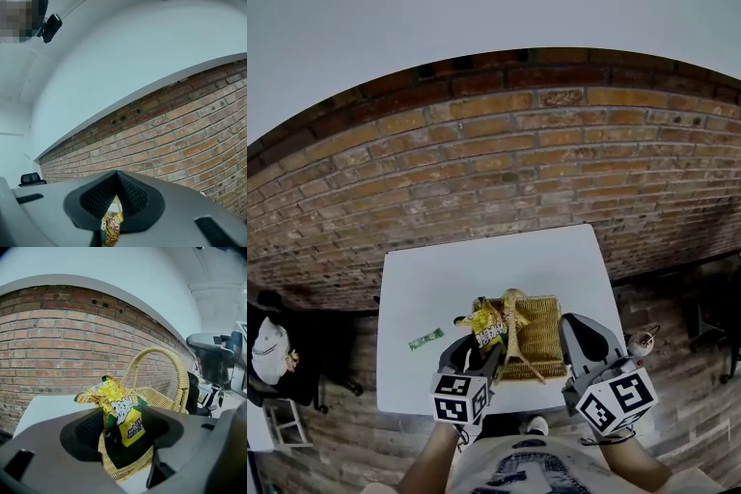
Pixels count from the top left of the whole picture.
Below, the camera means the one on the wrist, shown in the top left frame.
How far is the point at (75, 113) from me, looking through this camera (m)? about 0.606 meters
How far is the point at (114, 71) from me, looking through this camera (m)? about 0.508 meters
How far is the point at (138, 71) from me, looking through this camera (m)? about 0.437 meters
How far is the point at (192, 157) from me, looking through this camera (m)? about 0.374 meters
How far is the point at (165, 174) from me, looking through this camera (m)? about 0.415 meters
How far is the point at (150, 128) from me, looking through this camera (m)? about 0.504 meters
